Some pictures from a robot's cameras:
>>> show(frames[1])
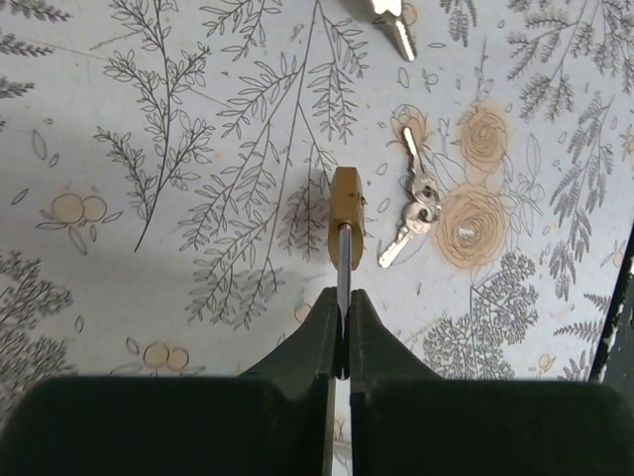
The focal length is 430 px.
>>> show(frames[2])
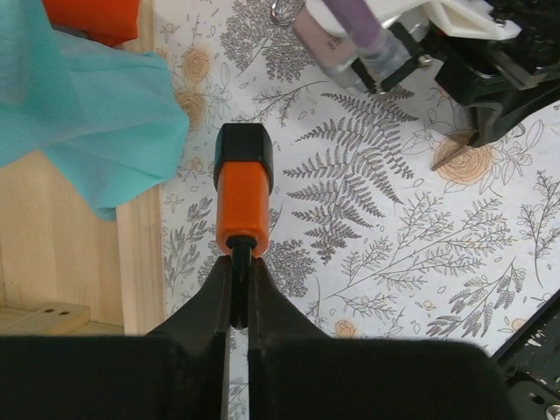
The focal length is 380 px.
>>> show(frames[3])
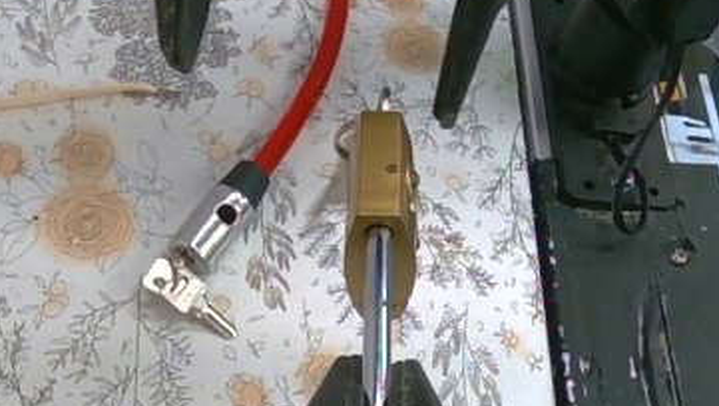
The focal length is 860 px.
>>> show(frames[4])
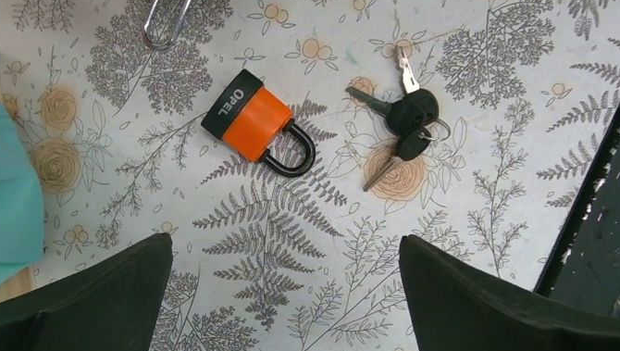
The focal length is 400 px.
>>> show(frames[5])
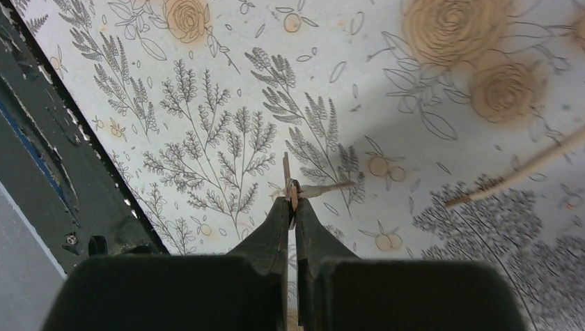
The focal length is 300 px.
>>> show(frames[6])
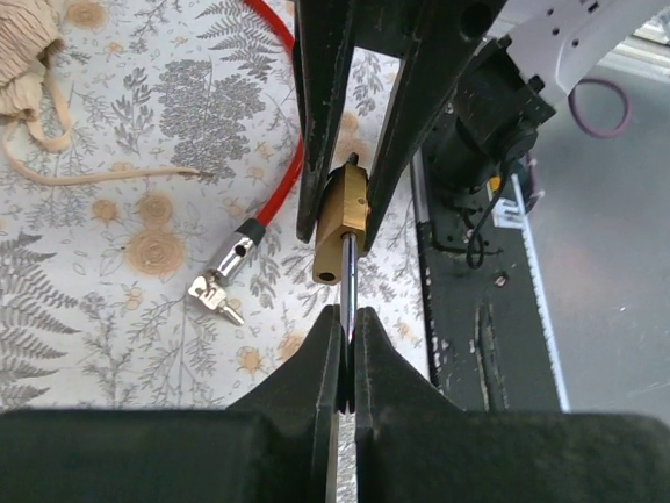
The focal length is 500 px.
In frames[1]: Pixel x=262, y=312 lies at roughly 6.9 inches from the camera.
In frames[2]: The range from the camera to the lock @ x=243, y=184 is 5.2 inches.
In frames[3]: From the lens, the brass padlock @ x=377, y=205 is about 5.6 inches away.
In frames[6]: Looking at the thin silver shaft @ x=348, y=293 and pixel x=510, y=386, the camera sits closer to the thin silver shaft @ x=348, y=293.
